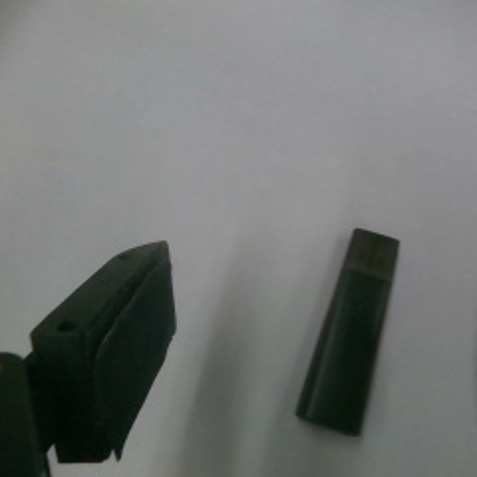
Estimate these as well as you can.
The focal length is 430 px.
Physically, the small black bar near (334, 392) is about six centimetres in length.
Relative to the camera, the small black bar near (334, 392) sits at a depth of twelve centimetres.
